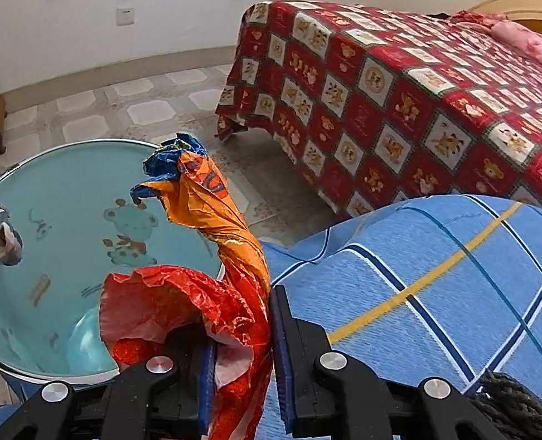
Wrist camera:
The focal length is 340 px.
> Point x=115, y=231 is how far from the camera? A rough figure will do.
Estimated at 36 cm.
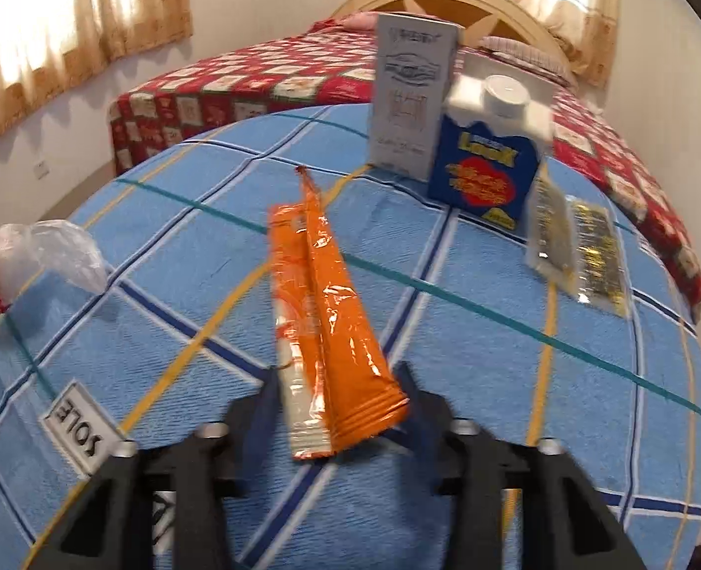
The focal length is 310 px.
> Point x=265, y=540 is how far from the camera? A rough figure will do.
Estimated at 8 cm.
